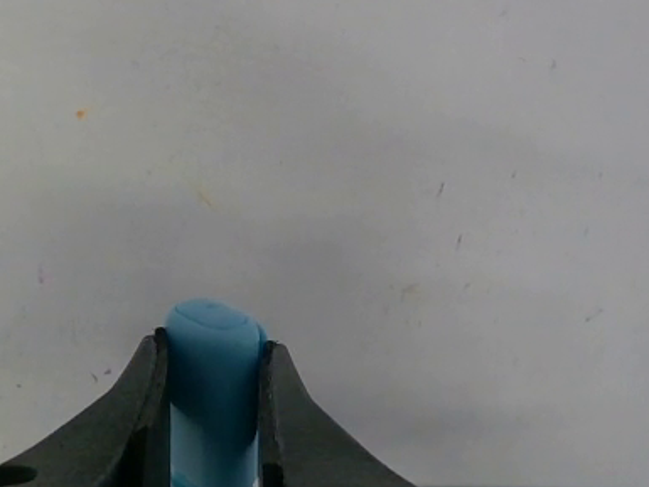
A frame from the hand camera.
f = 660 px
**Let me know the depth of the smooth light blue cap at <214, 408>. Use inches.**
5.2 in

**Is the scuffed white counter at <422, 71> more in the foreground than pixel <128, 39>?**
Nope

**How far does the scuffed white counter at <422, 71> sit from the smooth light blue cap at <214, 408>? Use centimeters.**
29.8 cm

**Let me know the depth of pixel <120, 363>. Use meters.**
0.307 m

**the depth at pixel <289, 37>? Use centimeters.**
33.9 cm

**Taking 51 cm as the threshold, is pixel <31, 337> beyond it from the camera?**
Nope

